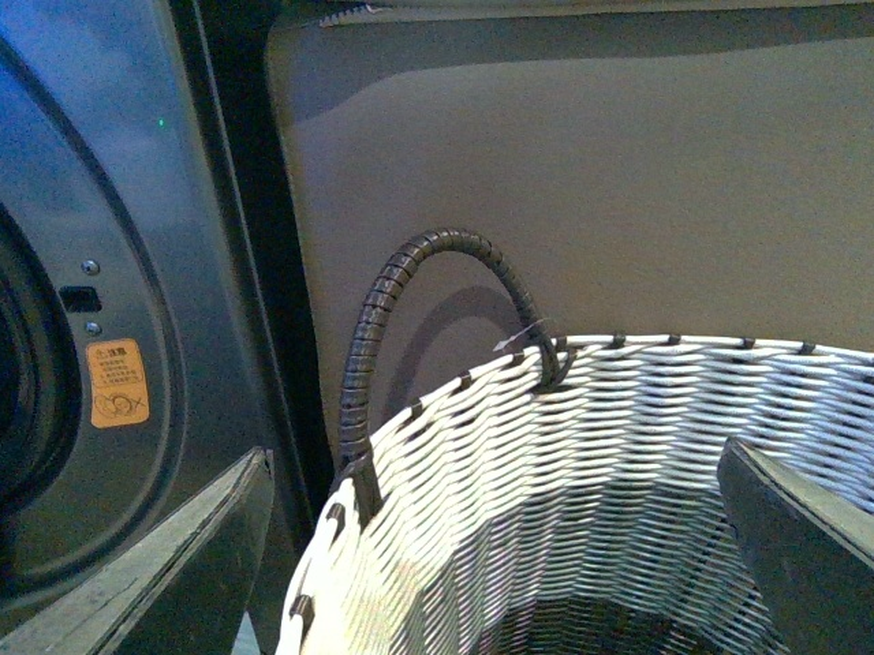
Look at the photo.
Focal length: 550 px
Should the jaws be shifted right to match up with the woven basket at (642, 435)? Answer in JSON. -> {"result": true}
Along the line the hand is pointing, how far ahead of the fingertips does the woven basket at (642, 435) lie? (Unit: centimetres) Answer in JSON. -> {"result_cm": 19.1}
